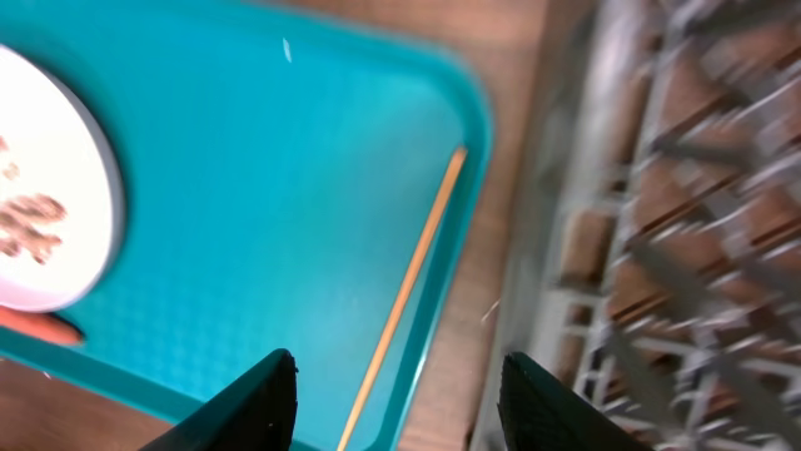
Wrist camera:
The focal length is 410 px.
- How far forward, along the gripper's axis, is the teal tray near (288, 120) from the tips of the jaws, in meters? Tell me briefly.
- Approximately 0.176 m.
- How far off is the white bowl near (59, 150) from the fingertips in each gripper direction, in meters? Answer in a sentence.
- It's 0.233 m to the left, 0.002 m up and 0.198 m forward.
- what's the in-plane offset to the teal tray from the tool tip's line
Measure in meters. Answer in a sentence.
- 0.066 m to the left and 0.026 m up should do it.
